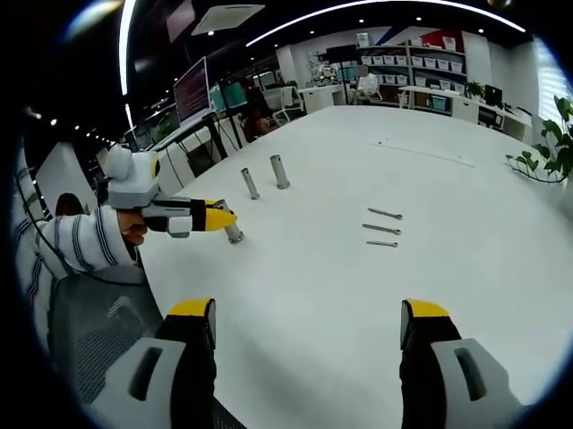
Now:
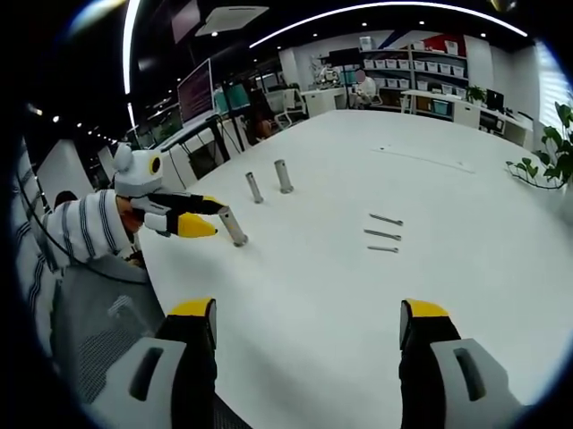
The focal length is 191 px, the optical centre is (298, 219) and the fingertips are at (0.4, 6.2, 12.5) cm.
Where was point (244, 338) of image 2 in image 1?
[241, 336]
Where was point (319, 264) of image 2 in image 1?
[316, 260]
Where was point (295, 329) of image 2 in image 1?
[293, 326]
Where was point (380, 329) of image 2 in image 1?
[379, 326]
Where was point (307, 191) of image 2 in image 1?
[304, 186]
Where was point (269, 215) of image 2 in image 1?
[265, 211]
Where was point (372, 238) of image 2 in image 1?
[371, 232]
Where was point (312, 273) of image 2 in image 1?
[309, 270]
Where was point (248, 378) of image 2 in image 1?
[244, 377]
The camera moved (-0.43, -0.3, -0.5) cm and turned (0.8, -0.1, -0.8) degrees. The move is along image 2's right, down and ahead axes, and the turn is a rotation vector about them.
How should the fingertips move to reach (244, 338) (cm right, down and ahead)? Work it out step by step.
Match in image 1: (241, 336)
Lens distortion: too large to triangulate
Estimated depth ≈ 17.1 cm
Right of the camera ≈ -5.8 cm
Down from the camera ≈ 12.9 cm
From the fingertips = (right, down, depth) - fingertips = (-5.8, 12.9, 17.1) - (0.4, 6.2, 12.5) = (-6.2, 6.7, 4.6) cm
Would closing now pinch that exact spot? no
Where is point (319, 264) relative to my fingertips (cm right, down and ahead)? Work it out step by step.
Match in image 1: (316, 260)
Lens distortion: small
Without the rotation = (316, 260) rotated by (-0.8, 0.1, 0.8) degrees = (316, 263)
Shift in x = 316 - 319 = -3 px, too small to triangulate
Estimated depth ≈ 23.0 cm
Right of the camera ≈ 2.5 cm
Down from the camera ≈ 5.6 cm
From the fingertips = (right, down, depth) - fingertips = (2.5, 5.6, 23.0) - (0.4, 6.2, 12.5) = (2.1, -0.6, 10.5) cm
Would closing now pinch that exact spot? no
